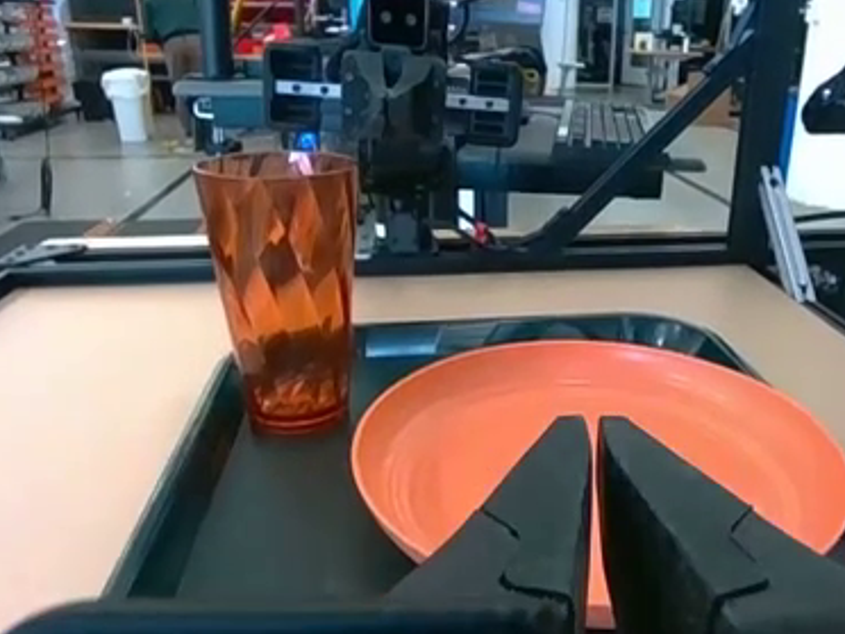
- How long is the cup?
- around 163 mm
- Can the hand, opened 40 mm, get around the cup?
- no
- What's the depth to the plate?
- around 414 mm
